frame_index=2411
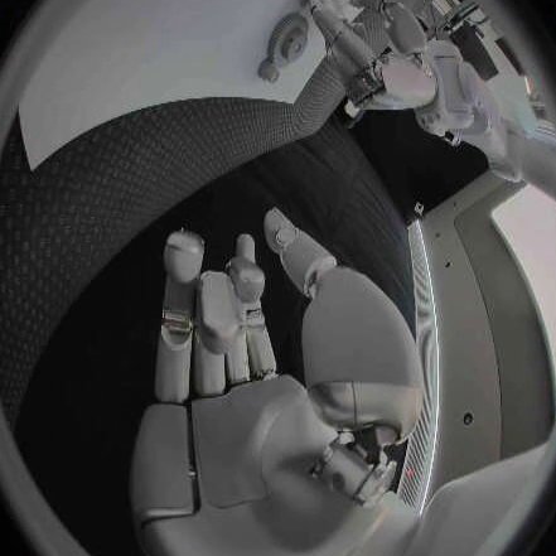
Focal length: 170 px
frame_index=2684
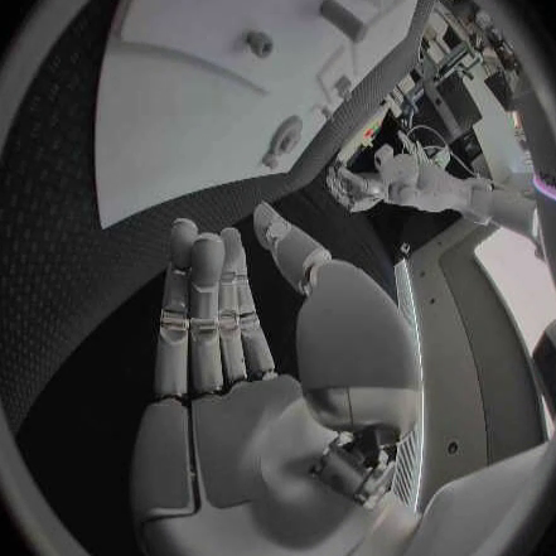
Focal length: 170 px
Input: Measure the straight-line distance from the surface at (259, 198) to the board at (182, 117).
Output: 29.7 centimetres.
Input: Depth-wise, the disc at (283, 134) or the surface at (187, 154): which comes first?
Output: The surface at (187, 154).
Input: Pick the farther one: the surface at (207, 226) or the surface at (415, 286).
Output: The surface at (415, 286).
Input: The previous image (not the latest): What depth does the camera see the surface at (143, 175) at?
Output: 12.4 centimetres.
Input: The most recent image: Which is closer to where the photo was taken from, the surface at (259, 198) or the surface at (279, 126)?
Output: The surface at (279, 126).
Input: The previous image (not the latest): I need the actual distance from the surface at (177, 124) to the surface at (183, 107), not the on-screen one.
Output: 1.5 centimetres.
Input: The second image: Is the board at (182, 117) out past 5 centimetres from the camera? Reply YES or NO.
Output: YES.
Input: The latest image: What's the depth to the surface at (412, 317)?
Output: 168.9 centimetres.
